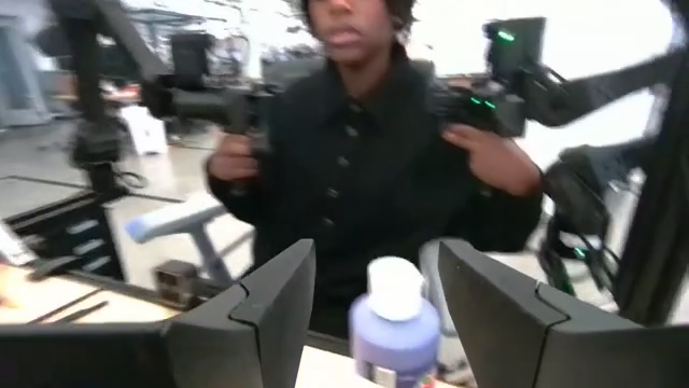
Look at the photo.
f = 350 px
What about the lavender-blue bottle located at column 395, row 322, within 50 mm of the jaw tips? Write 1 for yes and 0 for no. 0
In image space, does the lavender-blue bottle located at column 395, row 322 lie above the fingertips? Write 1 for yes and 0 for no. 0
